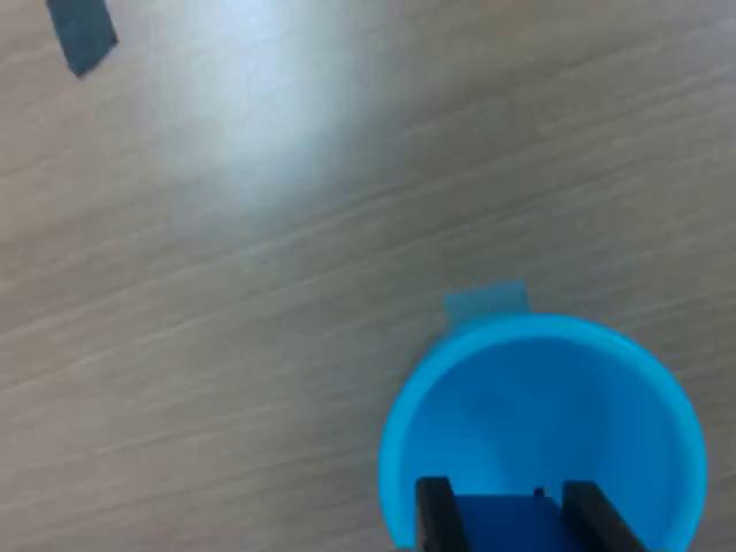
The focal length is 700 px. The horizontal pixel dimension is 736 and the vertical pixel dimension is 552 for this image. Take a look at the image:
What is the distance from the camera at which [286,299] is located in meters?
0.295

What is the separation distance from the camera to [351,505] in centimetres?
30.0

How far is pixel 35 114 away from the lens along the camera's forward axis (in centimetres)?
29.6

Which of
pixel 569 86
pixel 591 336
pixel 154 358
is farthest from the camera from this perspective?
pixel 154 358

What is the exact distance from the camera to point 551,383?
282 mm

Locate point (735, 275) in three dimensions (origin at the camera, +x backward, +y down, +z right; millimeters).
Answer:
(-282, -1, 146)

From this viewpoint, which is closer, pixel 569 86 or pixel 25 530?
pixel 569 86

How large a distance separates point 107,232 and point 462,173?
0.494ft

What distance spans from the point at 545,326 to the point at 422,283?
8.2 centimetres

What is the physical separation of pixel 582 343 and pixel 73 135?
0.219 m

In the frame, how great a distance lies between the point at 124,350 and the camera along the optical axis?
11.87 inches

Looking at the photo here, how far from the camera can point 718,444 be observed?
0.288 m

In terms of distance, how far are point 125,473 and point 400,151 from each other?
181 millimetres

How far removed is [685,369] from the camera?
0.287 metres

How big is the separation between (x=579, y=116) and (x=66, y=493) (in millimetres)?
268

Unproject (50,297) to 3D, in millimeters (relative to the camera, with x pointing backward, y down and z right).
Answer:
(-302, 8, -135)

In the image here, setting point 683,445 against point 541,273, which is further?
point 541,273

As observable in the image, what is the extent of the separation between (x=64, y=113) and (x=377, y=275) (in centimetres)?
14.6

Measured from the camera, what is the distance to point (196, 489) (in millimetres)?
305

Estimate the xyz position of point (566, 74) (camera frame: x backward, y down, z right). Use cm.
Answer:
(-28.0, -8.1, 7.9)

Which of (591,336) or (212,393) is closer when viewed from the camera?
(591,336)

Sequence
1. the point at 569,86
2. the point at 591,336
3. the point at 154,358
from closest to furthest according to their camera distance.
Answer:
the point at 591,336
the point at 569,86
the point at 154,358

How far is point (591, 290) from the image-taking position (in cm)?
28.7
